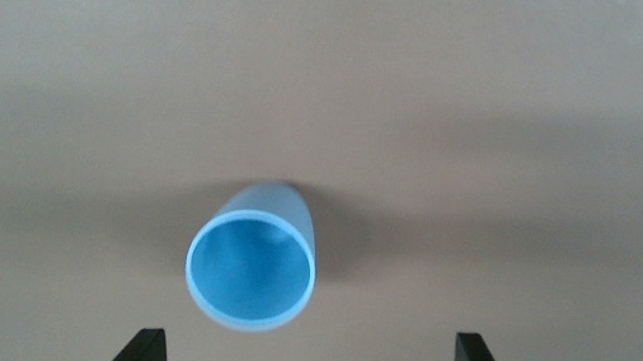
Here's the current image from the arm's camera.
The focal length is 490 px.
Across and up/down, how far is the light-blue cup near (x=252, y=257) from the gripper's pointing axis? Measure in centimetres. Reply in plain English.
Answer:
The alignment correction needed for the light-blue cup near (x=252, y=257) in the end effector's frame is 6.1 cm left and 3.8 cm down.
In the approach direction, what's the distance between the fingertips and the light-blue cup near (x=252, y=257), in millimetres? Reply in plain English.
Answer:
The approach depth from the fingertips to the light-blue cup near (x=252, y=257) is about 215 mm.
